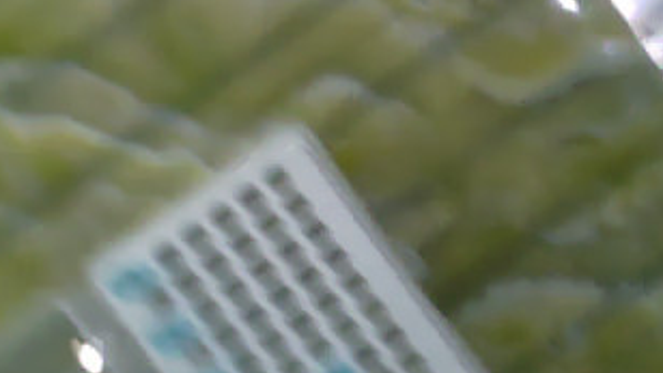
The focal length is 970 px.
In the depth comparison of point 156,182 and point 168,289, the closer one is point 168,289.
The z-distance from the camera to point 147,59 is 37.0 cm.
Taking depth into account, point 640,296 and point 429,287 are 8.0 cm apart.
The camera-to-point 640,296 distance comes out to 36.4 cm.
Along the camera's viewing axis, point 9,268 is 37.1 cm out.
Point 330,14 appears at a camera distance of 36.8 cm.
